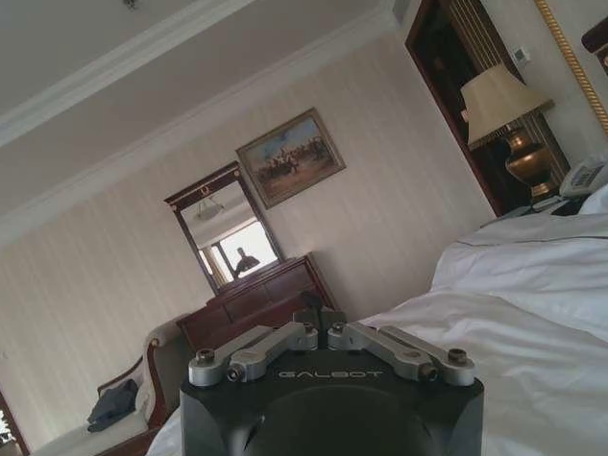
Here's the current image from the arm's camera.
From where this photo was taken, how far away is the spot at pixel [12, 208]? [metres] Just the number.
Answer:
3.371
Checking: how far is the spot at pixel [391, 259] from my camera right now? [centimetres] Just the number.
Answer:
328.5
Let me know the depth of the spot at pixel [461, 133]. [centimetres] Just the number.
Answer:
313.7
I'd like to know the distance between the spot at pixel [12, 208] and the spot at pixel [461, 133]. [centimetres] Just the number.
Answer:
402.7
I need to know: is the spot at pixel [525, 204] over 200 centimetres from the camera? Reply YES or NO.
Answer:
YES
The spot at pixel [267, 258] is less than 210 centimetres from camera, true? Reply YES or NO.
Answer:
NO
